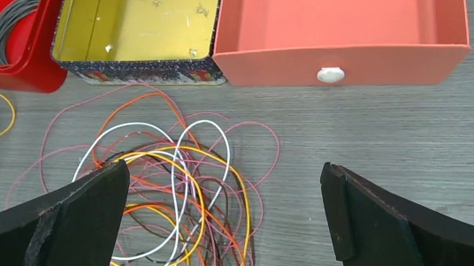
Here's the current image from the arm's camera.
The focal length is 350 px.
- Hey, is the grey coil near (4, 27) more than 210 mm away from the gripper's fingertips if you measure in a straight line?
- Yes
- Relative to the gripper, is the red tray near (0, 79) on the right or the left in this photo?
- Left
- Which way, up or down in the image, would the red tray near (0, 79) have to slide to end up at the grey coil near (4, 27)?
- Up
